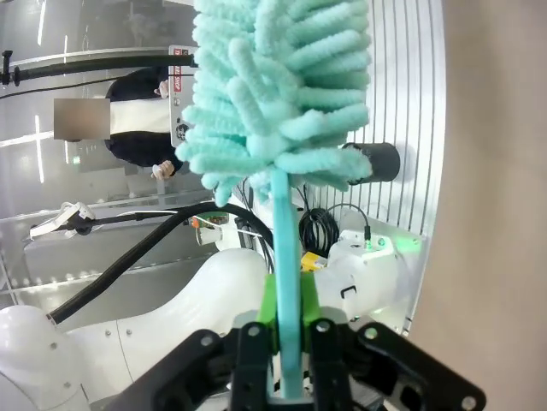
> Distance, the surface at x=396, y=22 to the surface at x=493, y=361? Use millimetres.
Looks like 591 millimetres.
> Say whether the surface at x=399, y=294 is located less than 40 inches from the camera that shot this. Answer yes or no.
yes
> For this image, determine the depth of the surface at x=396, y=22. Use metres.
It's roughly 0.489 metres from the lens.
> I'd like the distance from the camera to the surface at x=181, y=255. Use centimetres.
About 288.3 centimetres from the camera.
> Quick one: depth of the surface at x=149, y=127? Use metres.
I'd estimate 1.353 metres.
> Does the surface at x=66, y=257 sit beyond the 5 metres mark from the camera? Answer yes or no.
no
